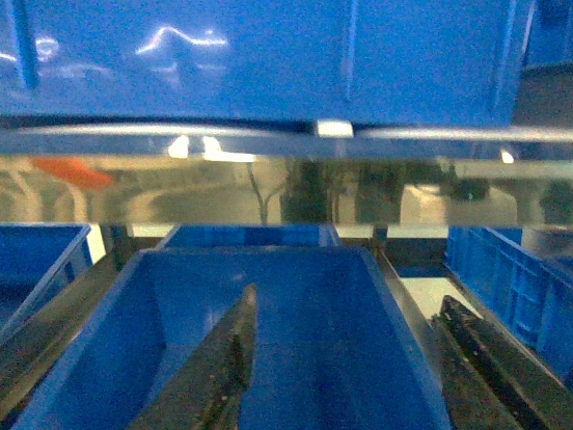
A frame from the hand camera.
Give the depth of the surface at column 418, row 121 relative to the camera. 25.5 cm
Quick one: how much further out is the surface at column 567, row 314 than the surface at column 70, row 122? 32.4 cm
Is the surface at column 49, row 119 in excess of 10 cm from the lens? Yes
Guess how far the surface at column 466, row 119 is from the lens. 25.6 cm
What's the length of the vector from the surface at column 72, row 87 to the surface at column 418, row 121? 20.7 cm
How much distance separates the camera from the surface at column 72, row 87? 25.0 cm
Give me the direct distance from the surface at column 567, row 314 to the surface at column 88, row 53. 66.9 cm
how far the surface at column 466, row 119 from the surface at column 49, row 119 25.6 cm
